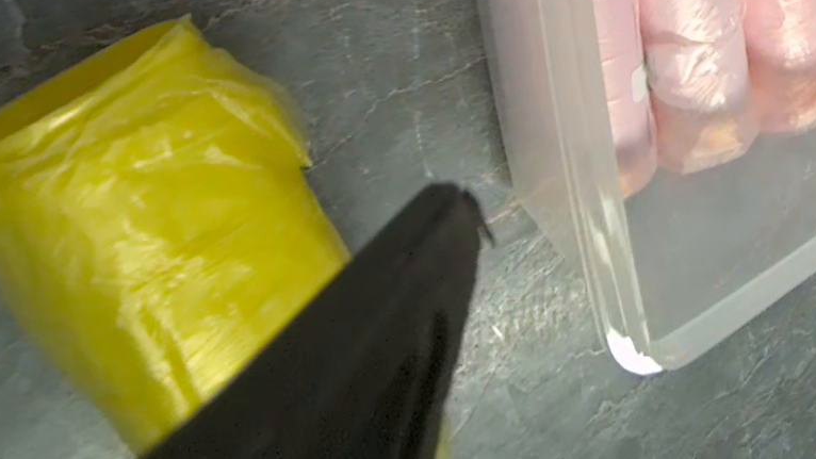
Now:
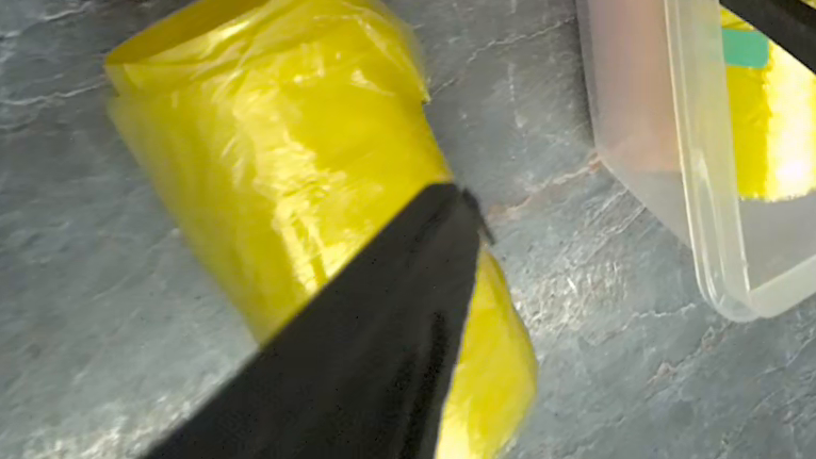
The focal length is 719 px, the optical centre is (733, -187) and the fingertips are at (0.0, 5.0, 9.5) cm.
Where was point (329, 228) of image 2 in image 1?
[186, 319]
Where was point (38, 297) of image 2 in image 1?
out of view
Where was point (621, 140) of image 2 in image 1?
[532, 184]
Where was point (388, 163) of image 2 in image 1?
[256, 240]
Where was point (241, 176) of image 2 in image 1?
[77, 275]
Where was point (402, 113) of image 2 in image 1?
[273, 184]
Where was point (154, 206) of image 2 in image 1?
[2, 306]
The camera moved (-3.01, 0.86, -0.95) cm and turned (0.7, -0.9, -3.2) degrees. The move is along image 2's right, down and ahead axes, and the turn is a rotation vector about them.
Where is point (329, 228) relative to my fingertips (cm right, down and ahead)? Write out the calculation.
Match in image 1: (186, 319)
Lens distortion: small
Without the rotation = (186, 319) rotated by (-0.7, 0.9, 3.2) degrees = (172, 295)
Parallax in x = 172 - 329 = -157 px
Pixels from centre = 172 - 733 = -561 px
Depth = (focal length * move right - pixels from centre * move ahead) / parallax = (719 * (-3.01) - (-561) * (-0.95)) / (-157) = (-2164.19 - 532.95) / (-157) = -2697.14 / (-157) = 17.2 cm
Right of the camera ~ -9.7 cm
Down from the camera ~ 9.4 cm
From the fingertips = (right, down, depth) - fingertips = (-9.7, 9.4, 17.2) - (0.0, 5.0, 9.5) = (-9.7, 4.4, 7.7) cm
Between the fingers? no
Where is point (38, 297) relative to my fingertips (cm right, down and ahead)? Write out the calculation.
Match in image 1: out of view, so can't triangulate
Depth ~ 17.3 cm
Right of the camera ~ -16.8 cm
Down from the camera ~ 11.0 cm
From the fingertips = (right, down, depth) - fingertips = (-16.8, 11.0, 17.3) - (0.0, 5.0, 9.5) = (-16.8, 6.0, 7.8) cm
Between the fingers? no
